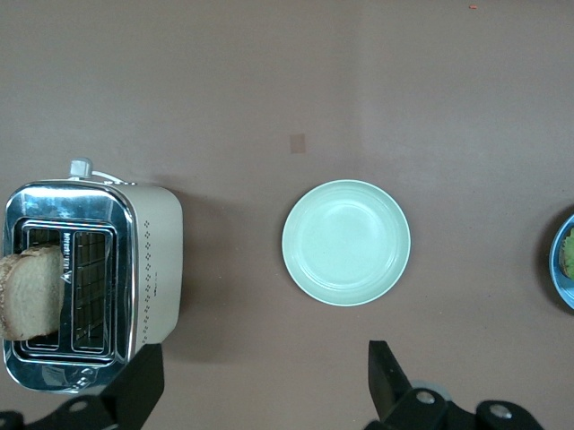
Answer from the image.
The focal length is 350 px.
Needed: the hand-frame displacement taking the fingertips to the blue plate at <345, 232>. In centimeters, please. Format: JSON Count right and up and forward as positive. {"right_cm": 9.9, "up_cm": 0.6, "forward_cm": 39.2}
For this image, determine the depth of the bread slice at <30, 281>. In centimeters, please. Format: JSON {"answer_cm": 37.0}
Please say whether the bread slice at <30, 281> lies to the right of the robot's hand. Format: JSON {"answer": false}
